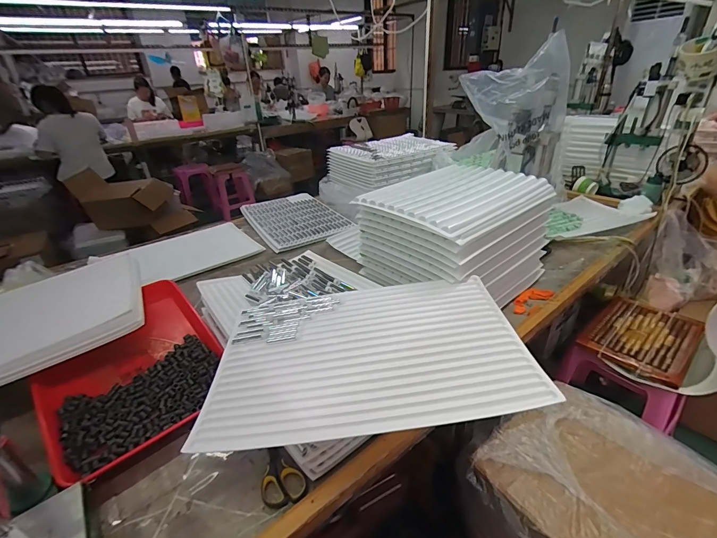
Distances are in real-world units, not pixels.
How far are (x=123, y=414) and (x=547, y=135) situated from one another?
3.921 ft

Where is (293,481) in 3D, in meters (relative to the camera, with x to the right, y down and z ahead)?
(-0.101, 0.328, 0.538)

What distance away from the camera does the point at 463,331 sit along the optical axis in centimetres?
60.4

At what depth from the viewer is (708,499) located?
676 millimetres

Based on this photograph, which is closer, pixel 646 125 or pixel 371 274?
pixel 371 274

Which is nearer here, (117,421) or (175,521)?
(175,521)

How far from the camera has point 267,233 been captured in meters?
1.370

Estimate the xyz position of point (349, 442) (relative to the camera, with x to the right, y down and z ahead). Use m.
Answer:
(-0.015, 0.284, 0.570)

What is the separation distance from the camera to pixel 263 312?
0.709m

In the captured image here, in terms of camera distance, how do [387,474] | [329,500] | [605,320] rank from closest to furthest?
[329,500]
[387,474]
[605,320]

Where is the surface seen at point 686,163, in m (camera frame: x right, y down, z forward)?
(1.144, -0.367, 1.215)

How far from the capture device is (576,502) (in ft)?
2.242

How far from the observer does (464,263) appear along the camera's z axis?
2.281 ft

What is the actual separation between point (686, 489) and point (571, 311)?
3.554ft

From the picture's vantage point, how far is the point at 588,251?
1.175m

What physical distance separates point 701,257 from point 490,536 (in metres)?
1.417

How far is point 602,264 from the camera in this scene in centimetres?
103.3

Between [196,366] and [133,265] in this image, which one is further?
[133,265]

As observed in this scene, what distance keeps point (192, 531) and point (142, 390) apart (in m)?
0.289

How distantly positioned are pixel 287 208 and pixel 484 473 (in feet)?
4.140

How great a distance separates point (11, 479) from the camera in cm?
47.1

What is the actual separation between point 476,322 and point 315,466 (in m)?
0.352

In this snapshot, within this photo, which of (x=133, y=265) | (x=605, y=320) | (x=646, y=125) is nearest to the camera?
(x=133, y=265)
